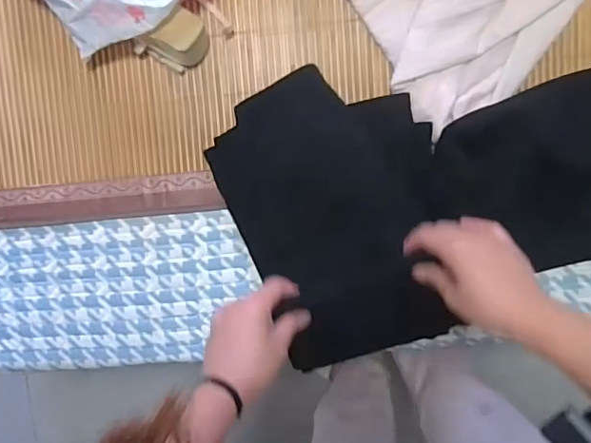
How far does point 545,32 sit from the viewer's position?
680 millimetres

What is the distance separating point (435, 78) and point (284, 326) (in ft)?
1.243

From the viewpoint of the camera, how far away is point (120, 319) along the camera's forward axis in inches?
28.49

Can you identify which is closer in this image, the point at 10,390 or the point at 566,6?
the point at 566,6

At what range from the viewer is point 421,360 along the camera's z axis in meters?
0.851

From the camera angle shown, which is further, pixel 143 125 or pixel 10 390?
pixel 10 390

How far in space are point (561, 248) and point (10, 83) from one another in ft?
2.525

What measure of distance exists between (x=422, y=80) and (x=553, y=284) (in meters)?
0.317

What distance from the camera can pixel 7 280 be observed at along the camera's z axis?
717 mm

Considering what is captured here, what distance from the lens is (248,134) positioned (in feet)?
2.176

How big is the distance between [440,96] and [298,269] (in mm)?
281

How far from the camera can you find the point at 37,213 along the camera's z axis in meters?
0.702

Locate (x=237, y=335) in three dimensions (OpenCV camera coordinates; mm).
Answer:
(-50, 98, 452)

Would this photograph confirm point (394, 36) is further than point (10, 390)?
No

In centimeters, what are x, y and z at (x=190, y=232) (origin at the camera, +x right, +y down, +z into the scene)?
(-14.2, 1.5, 70.7)

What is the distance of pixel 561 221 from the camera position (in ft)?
2.293

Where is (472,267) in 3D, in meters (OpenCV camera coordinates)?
(0.148, 0.039, 0.451)

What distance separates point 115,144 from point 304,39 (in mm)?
288

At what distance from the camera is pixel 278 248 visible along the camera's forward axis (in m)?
0.675

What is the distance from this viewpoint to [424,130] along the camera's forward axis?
0.675 meters

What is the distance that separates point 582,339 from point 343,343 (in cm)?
31.2
